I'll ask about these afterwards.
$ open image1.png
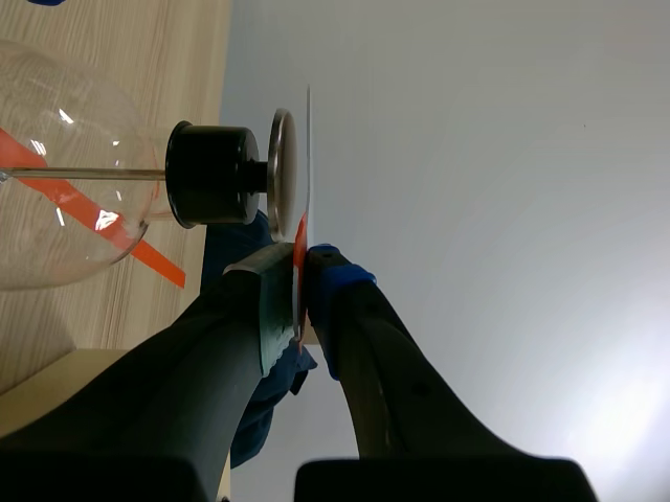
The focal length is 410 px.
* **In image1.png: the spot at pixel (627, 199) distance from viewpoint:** 1087 millimetres.
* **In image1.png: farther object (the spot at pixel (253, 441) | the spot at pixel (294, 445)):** The spot at pixel (294, 445).
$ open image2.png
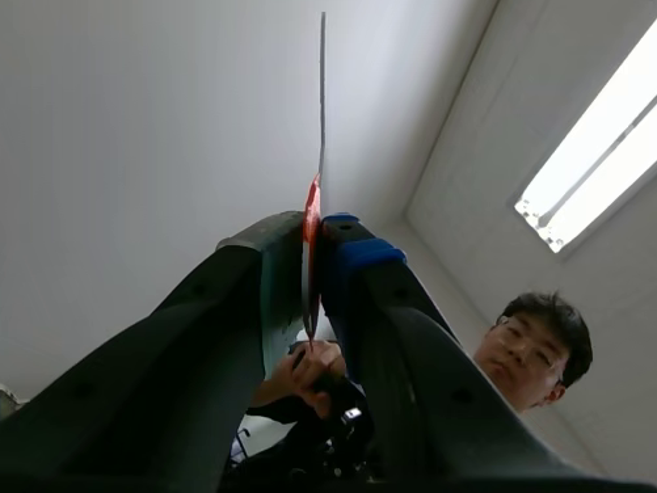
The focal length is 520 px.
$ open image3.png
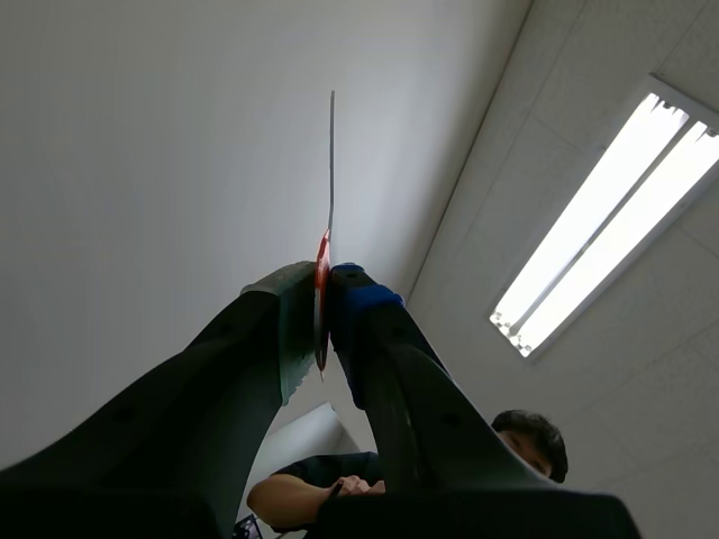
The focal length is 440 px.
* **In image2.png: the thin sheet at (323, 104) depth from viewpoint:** 1589 millimetres.
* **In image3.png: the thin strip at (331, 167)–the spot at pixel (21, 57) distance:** 858 millimetres.
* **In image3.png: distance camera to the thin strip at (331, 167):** 1486 millimetres.
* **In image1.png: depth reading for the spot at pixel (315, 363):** 790 millimetres.
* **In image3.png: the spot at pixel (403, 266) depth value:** 2428 millimetres.
